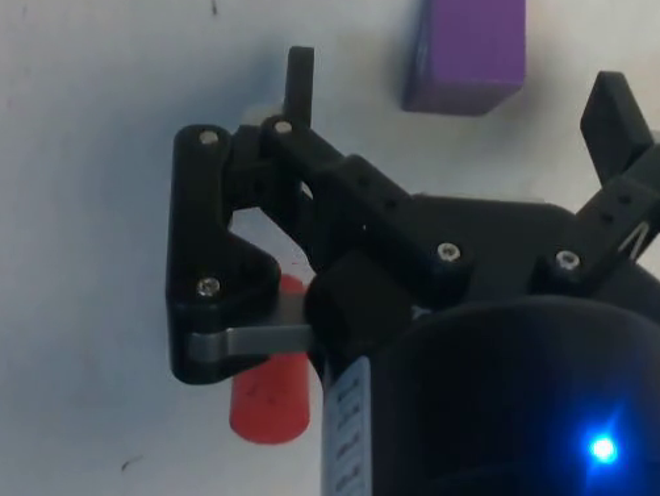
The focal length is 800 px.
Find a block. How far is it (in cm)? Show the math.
Pixel: (470, 65)
Edges: (420, 27), (524, 37)
Apparent size = sqrt((524 - 420)^2 + (37 - 27)^2) = 104 px
True size ≈ 3.1 cm
Distance from the camera = focal length * true size / apparent size = 800 * 3.1 / 104 = 23.8 cm
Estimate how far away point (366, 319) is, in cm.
13.3
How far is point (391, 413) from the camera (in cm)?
11.3
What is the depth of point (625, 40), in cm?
26.5
